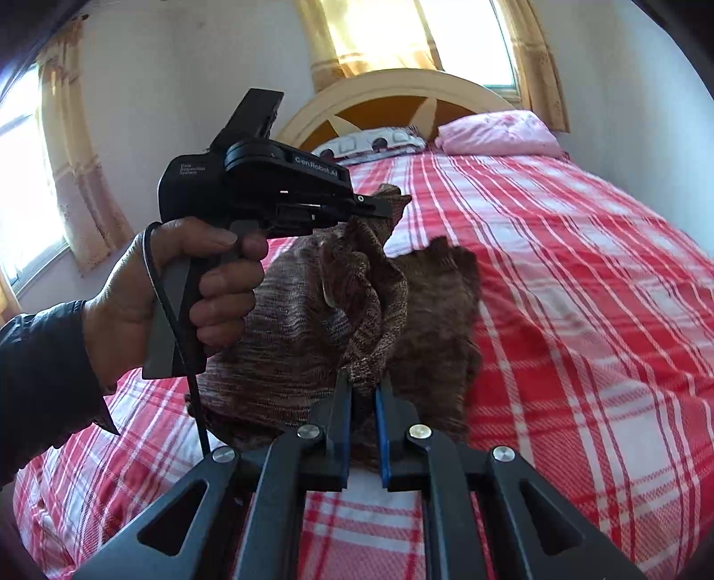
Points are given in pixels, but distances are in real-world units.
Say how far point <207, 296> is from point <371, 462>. About 13.3 centimetres
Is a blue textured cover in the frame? No
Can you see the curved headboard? Yes
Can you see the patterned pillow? Yes
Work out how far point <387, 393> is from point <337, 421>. About 2.7 centimetres
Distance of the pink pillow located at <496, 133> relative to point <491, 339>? About 119.1 centimetres
